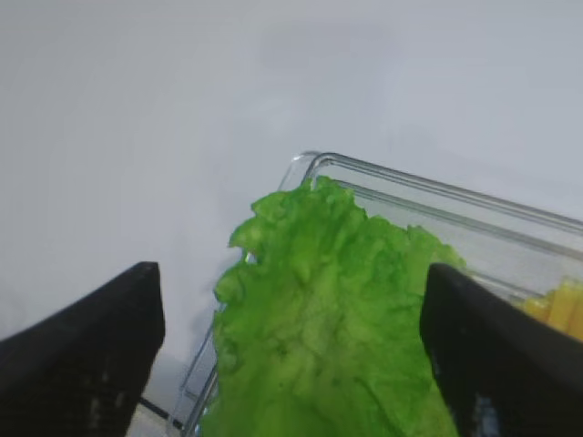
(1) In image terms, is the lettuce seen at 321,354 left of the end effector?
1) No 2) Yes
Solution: 1) No
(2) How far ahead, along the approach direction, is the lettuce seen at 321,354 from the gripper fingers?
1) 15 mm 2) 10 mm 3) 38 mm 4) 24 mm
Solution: 3) 38 mm
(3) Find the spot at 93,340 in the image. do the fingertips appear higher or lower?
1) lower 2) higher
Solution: 2) higher
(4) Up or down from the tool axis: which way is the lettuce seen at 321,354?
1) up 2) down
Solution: 2) down
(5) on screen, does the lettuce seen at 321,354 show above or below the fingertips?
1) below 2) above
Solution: 1) below
